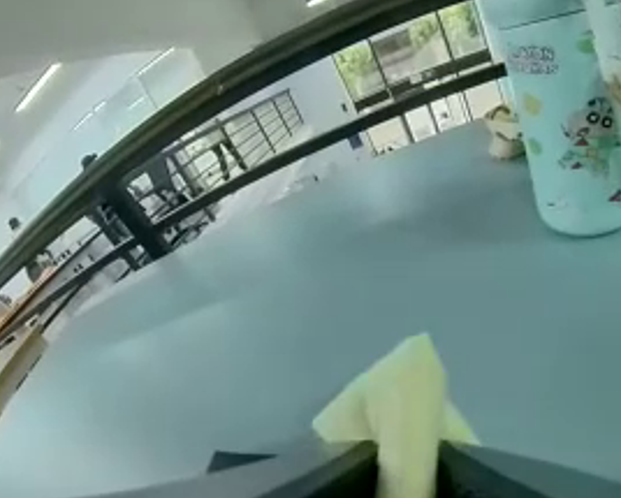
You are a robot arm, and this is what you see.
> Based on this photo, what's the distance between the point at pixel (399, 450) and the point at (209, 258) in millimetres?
498
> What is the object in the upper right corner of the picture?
It is a light turquoise drink container decorated with cartoon pictures.
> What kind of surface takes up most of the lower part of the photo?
It is a smooth, flat, blue-grey surface that looks like a tabletop.
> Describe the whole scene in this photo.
A wide-angle view looks across a blue-grey tabletop inside a bright building, with a pale yellow gripper tip at the bottom and a turquoise cartoon-decorated container on the right. Beyond the table are dark metal railings, white walls and large windows with greenery outside. A few blurry people can be seen in the background on the left.
